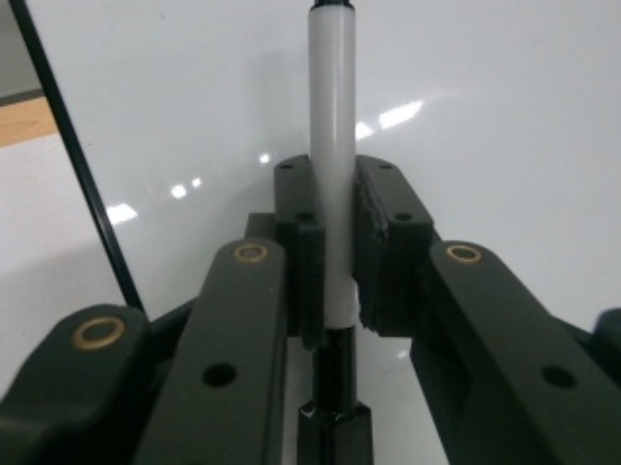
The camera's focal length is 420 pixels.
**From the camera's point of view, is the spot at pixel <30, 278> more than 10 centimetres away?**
Yes.

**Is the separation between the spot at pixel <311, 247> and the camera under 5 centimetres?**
No.

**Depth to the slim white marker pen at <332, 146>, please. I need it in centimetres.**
It's roughly 10.3 centimetres from the lens.

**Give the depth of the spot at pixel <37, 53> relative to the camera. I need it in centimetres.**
9.8 centimetres from the camera.

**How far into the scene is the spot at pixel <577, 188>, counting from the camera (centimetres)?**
13.9 centimetres.

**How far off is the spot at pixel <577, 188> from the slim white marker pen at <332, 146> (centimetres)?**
I'd say 9.0 centimetres.

